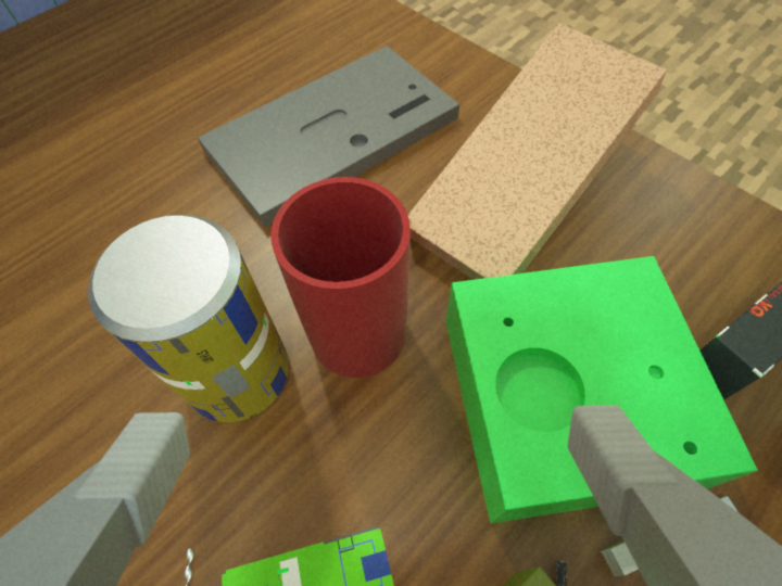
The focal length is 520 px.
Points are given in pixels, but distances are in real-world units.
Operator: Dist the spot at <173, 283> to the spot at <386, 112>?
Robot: 26.8 centimeters
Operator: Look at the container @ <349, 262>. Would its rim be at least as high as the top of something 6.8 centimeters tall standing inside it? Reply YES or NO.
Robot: YES
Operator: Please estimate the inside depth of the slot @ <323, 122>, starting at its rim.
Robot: 0.3 centimeters
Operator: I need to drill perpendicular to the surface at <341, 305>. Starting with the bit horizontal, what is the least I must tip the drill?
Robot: 0 degrees
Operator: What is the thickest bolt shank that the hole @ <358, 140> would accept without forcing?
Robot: 1.5 centimeters
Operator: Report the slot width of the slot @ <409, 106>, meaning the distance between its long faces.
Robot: 0.8 centimeters
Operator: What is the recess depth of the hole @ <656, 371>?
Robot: 0.4 centimeters
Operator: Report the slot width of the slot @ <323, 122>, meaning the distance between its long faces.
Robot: 1.4 centimeters
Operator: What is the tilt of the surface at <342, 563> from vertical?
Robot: 90 degrees
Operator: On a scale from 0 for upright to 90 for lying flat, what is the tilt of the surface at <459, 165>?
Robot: 72 degrees
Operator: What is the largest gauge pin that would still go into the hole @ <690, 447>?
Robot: 0.7 centimeters
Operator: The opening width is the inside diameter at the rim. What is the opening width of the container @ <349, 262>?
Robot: 5.9 centimeters
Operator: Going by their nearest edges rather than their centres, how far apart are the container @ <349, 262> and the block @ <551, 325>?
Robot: 2.6 centimeters
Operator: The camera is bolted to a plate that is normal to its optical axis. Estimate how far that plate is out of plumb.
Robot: 60 degrees
